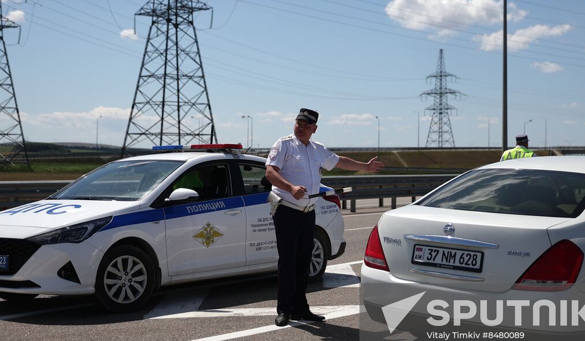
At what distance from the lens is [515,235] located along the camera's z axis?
459 centimetres

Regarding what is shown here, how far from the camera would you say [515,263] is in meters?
4.53

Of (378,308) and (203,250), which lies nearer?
(378,308)

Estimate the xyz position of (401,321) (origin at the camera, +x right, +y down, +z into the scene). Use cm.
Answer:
(74, 102, 508)

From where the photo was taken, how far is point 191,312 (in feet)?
23.1

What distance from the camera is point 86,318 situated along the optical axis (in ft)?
22.4

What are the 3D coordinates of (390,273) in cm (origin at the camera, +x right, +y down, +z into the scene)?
(68, 72, 519)

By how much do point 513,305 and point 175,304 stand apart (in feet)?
13.0

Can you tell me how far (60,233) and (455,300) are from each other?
12.0 feet

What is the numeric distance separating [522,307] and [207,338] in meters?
2.57

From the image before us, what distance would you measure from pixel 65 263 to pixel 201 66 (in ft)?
138

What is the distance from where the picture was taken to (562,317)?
14.4ft

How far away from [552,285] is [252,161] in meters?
4.65

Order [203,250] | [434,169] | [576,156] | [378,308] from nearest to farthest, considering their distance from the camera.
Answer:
[378,308] < [576,156] < [203,250] < [434,169]

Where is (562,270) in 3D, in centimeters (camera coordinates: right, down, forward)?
(161, 60, 442)

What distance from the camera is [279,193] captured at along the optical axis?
6535mm

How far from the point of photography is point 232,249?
7.99m

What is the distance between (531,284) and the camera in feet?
14.6

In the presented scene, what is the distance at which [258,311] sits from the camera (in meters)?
7.06

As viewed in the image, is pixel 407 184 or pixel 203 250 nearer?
pixel 203 250

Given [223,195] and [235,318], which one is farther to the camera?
[223,195]

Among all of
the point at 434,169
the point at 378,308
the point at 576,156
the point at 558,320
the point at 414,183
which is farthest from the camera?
the point at 434,169

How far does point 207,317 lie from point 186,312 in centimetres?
35
